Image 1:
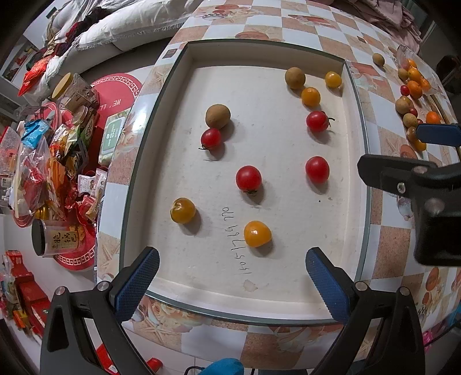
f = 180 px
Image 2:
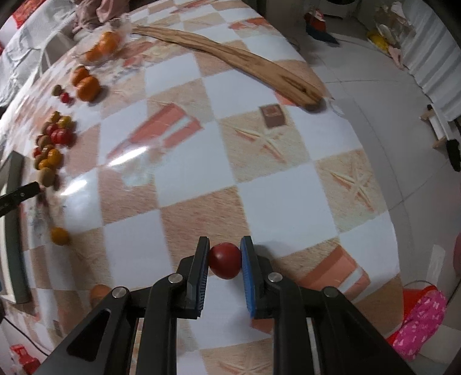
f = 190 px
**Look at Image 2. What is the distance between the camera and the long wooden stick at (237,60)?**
approximately 16.4 centimetres

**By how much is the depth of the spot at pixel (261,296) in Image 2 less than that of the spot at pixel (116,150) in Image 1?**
11.9 centimetres

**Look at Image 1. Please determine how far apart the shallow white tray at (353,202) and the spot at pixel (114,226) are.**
approximately 25.5 centimetres

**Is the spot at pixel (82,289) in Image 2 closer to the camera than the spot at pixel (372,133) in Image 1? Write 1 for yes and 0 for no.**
1

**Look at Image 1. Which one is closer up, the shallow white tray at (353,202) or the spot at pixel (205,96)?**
the shallow white tray at (353,202)

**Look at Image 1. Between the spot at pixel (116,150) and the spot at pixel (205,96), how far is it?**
approximately 13.0 centimetres

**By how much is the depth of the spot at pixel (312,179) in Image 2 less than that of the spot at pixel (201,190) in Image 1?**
2.4 centimetres

